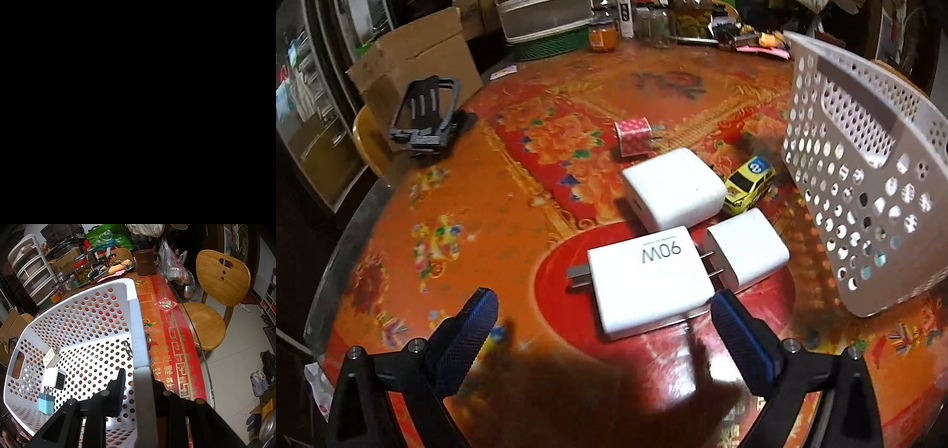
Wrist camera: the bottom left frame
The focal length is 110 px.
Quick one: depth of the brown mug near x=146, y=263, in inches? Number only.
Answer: 16.8
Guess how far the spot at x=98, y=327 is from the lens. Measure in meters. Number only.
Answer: 0.248
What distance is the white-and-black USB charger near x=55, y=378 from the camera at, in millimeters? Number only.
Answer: 186
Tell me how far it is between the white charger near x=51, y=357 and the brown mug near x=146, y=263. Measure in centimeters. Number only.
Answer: 51.8
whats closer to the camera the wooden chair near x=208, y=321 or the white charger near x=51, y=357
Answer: white charger
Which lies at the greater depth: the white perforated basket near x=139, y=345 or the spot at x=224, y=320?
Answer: spot at x=224, y=320
